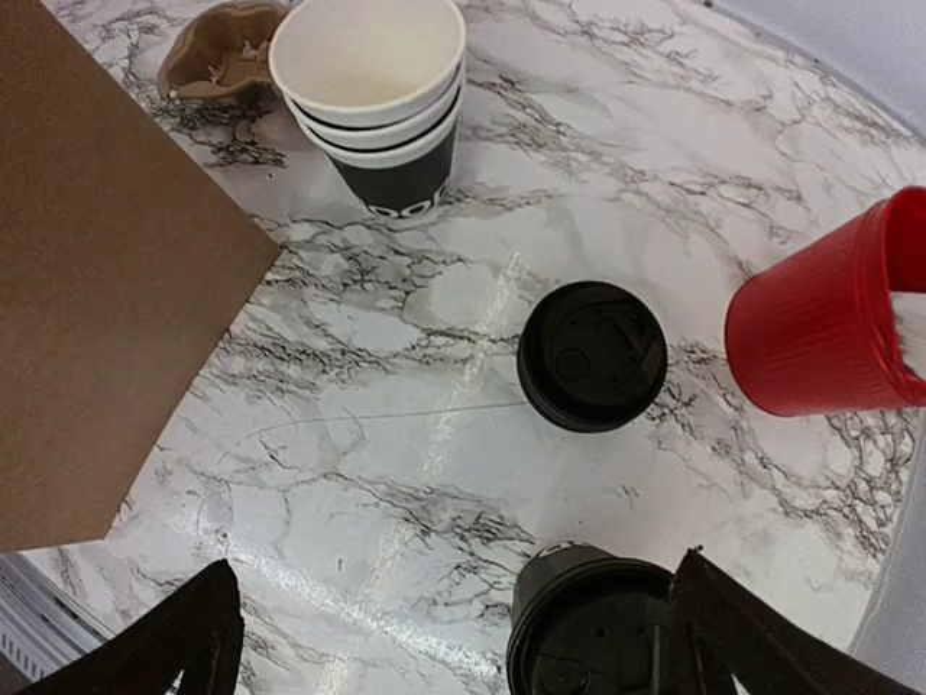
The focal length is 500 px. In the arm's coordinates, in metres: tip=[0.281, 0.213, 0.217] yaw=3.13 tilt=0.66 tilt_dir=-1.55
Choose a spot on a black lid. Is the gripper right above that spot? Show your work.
Black lid: pixel (593, 355)
Where the gripper would land: (462, 499)
Error right in the picture: about 0.074 m
Error up in the picture: about 0.080 m
Picture right, in the arm's axes = (cos(yaw), sin(yaw)) = (cos(3.13), sin(3.13)) = (-1.000, 0.012)
Picture up, in the arm's axes = (-sin(yaw), cos(yaw)) = (-0.012, -1.000)
Move = error right * picture right + error up * picture up = 0.074 * (-1.000, 0.012) + 0.080 * (-0.012, -1.000) = (-0.075, -0.079) m
Target = tip + move = (0.281, 0.213) + (-0.075, -0.079) = (0.206, 0.134) m
Distance to move = sqrt((-0.075)^2 + (-0.079)^2) = 0.109 m
Lined up (within 0.02 m)? 0.109 >= 0.02, so no
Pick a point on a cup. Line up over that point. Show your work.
Cup: pixel (362, 64)
Where the gripper would land: (462, 499)
Error right in the picture: about -0.050 m
Error up in the picture: about 0.231 m
Picture right, in the arm's axes = (cos(yaw), sin(yaw)) = (cos(3.13), sin(3.13)) = (-1.000, 0.012)
Picture up, in the arm's axes = (-sin(yaw), cos(yaw)) = (-0.012, -1.000)
Move = error right * picture right + error up * picture up = -0.050 * (-1.000, 0.012) + 0.231 * (-0.012, -1.000) = (0.047, -0.232) m
Target = tip + move = (0.281, 0.213) + (0.047, -0.232) = (0.328, -0.019) m
Distance to move = sqrt(0.047^2 + (-0.232)^2) = 0.237 m
Already lined up (within 0.02 m)? 0.237 >= 0.02, so no
